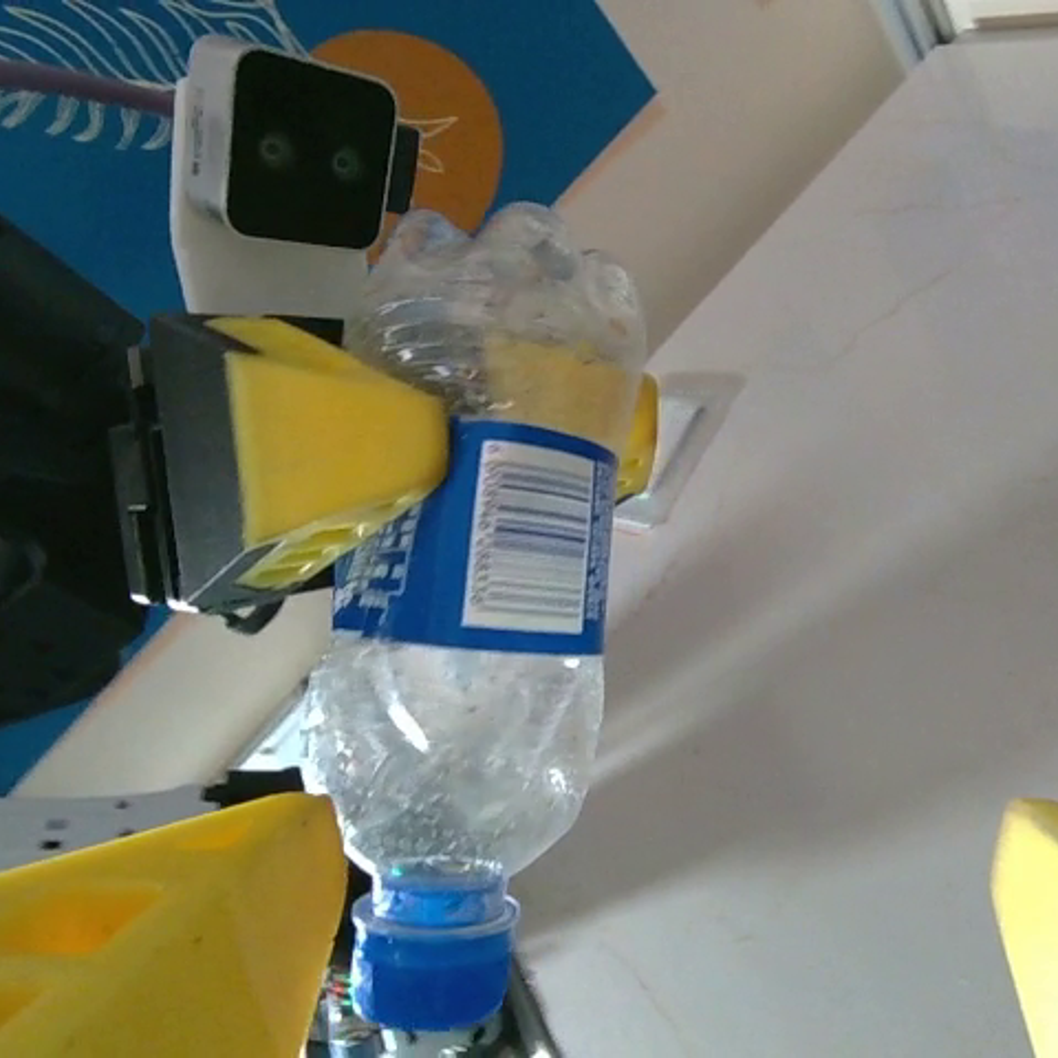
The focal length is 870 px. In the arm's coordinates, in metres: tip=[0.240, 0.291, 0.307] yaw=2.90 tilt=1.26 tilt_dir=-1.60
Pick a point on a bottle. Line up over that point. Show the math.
Bottle: at (481, 640)
Going straight down, the gripper lands: right of the image
Offset right in the image: about -0.048 m
Offset up in the image: about 0.051 m
Image right, in the arm's axes = (cos(yaw), sin(yaw)) = (cos(2.90), sin(2.90)) = (-0.971, 0.239)
Image up, in the arm's axes = (-sin(yaw), cos(yaw)) = (-0.239, -0.971)
Move = offset right * image right + offset up * image up = -0.048 * (-0.971, 0.239) + 0.051 * (-0.239, -0.971) = (0.034, -0.061) m
New position = tip + move = (0.240, 0.291) + (0.034, -0.061) = (0.274, 0.230) m
Distance to move = sqrt(0.034^2 + (-0.061)^2) = 0.070 m
Already lined up (within 0.02 m)? 0.070 >= 0.02, so no
